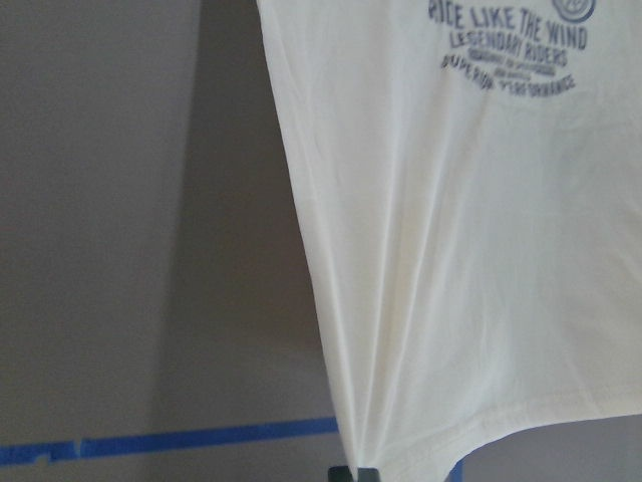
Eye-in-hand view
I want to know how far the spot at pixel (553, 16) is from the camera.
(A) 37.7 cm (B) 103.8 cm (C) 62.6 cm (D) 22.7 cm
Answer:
(A)
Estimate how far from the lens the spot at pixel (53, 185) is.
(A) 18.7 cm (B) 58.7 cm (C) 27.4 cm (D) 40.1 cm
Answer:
(C)
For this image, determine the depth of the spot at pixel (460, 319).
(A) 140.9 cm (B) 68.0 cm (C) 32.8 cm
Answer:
(C)
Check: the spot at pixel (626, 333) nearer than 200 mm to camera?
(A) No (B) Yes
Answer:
(A)
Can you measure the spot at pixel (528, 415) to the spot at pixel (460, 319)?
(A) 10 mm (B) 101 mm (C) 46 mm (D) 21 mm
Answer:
(B)
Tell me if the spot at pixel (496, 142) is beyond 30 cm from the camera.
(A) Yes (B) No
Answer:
(A)
